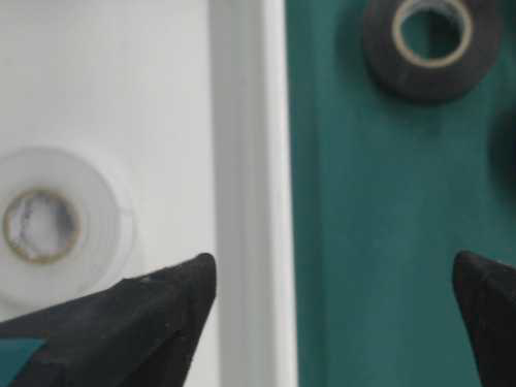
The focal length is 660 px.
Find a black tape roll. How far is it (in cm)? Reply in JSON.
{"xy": [420, 79], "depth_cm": 31.3}
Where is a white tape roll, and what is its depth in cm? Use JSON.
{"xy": [65, 205], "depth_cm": 31.2}
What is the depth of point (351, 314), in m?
0.329
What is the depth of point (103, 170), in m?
0.332
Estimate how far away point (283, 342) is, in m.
0.291
